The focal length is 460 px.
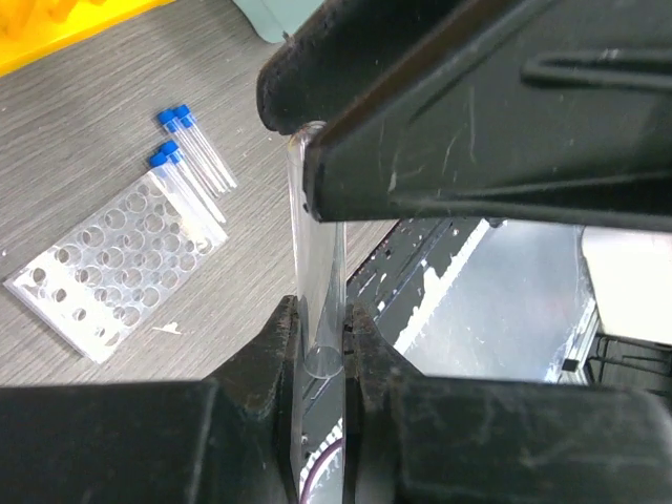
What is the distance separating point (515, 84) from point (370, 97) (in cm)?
2.1

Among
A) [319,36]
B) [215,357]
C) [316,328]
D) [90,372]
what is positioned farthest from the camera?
[215,357]

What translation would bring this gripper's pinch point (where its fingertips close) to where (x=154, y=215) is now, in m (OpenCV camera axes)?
(-0.137, -0.047, 0.204)

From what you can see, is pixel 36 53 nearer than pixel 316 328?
No

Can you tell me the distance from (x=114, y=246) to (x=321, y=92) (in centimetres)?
28.4

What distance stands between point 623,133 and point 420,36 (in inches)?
1.76

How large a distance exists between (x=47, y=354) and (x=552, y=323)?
83.5 cm

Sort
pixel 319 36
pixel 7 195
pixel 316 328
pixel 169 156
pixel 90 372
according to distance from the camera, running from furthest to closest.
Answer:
pixel 169 156 → pixel 90 372 → pixel 7 195 → pixel 316 328 → pixel 319 36

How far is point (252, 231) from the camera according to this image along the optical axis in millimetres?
421

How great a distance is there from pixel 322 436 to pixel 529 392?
47.0cm

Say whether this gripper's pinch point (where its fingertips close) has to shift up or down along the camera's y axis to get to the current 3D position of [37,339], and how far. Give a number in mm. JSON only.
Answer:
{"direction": "down", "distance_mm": 41}

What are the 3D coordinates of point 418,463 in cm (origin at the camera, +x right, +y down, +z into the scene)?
(0.7, 1.7, 3.6)

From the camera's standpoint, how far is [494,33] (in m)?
0.061

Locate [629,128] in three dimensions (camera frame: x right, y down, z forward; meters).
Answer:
(0.050, -0.021, 0.078)

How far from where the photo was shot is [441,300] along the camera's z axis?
621 mm

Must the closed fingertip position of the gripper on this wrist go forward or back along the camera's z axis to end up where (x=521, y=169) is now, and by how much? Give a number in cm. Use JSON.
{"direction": "back", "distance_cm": 7.3}

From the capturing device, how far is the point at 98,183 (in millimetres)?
330

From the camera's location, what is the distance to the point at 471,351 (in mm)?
670

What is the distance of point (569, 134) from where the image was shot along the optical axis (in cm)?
7.5

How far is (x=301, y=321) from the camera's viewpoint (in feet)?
0.392

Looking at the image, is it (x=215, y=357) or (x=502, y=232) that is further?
(x=502, y=232)

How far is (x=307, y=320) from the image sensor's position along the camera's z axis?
118mm

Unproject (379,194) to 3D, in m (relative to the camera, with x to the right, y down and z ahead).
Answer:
(0.007, -0.009, 0.072)

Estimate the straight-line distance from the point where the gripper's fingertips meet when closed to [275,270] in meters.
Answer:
0.294

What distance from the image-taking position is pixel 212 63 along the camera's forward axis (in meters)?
0.396

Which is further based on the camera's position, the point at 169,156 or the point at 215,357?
the point at 215,357

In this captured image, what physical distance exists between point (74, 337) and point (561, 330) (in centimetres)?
85.9
